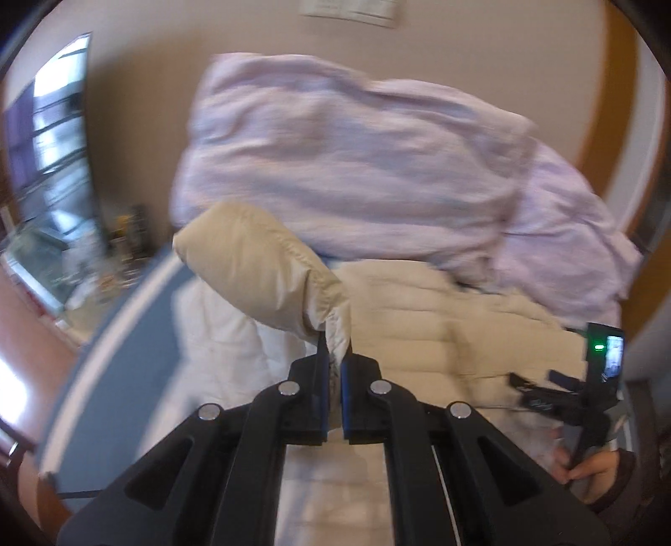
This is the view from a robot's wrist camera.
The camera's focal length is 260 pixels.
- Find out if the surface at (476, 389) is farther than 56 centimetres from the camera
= No.
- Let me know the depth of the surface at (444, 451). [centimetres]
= 6.0
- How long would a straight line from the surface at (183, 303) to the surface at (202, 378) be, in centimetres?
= 11.4
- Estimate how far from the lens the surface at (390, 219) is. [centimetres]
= 42.0
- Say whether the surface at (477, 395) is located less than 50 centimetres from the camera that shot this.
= Yes.
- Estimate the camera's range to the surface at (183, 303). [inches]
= 11.8
